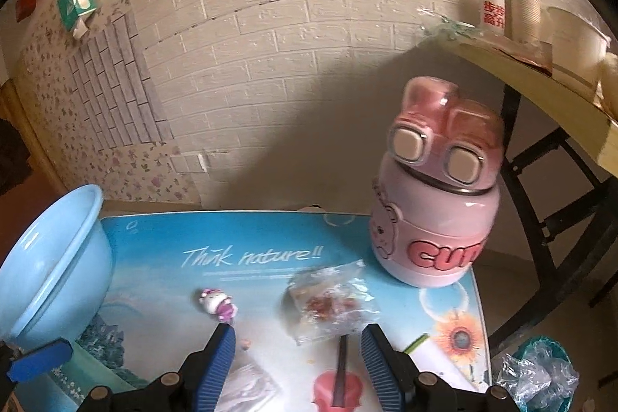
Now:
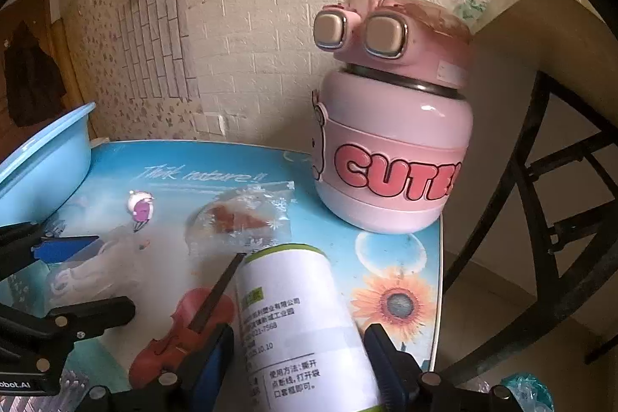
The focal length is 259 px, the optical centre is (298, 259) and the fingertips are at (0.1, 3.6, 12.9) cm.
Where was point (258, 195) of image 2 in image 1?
[343, 282]
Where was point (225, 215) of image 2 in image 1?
[325, 308]
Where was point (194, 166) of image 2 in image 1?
[243, 246]
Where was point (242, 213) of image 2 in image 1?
[339, 303]
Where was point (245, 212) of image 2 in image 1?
[341, 302]
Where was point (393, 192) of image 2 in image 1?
[451, 266]
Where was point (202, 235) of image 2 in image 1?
[308, 329]
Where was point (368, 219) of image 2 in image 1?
[429, 283]
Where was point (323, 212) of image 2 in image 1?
[386, 276]
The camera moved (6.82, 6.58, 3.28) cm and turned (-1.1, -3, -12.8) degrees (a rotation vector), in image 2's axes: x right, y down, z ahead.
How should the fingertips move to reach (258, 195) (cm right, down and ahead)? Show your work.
Match in image 1: (343, 282)
Lens distortion: small
Without the rotation = (343, 282) rotated by (1.1, 3, 12.8) degrees = (351, 288)
Parallax in x = 351 − 258 = 93 px
Pixels from centre = 351 − 298 = 53 px
Depth = (focal length × move right − pixels from centre × move ahead) ÷ parallax = (259 × 6.82 − 53 × 3.28) ÷ 93 = (1766.38 − 173.84) ÷ 93 = 1592.54 ÷ 93 = 17.1 cm
Right of the camera ≈ -2.7 cm
Down from the camera ≈ -4.4 cm
Offset = (right, down, depth) − fingertips = (-2.7, -4.4, 17.1) − (0.1, 3.6, 12.9) = (-2.8, -8.0, 4.2) cm
Is that point where the fingertips would close? no
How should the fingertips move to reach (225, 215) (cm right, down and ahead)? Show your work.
Match in image 1: (325, 308)
Lens distortion: small
Without the rotation = (325, 308) rotated by (1.1, 3, 12.8) degrees = (328, 309)
Parallax in x = 328 − 225 = 103 px
Pixels from centre = 328 − 298 = 30 px
Depth = (focal length × move right − pixels from centre × move ahead) ÷ parallax = (259 × 6.82 − 30 × 3.28) ÷ 103 = (1766.38 − 98.4) ÷ 103 = 1667.98 ÷ 103 = 16.2 cm
Right of the camera ≈ -4.7 cm
Down from the camera ≈ -2.9 cm
Offset = (right, down, depth) − fingertips = (-4.7, -2.9, 16.2) − (0.1, 3.6, 12.9) = (-4.8, -6.5, 3.3) cm
Is that point where the fingertips would close? no
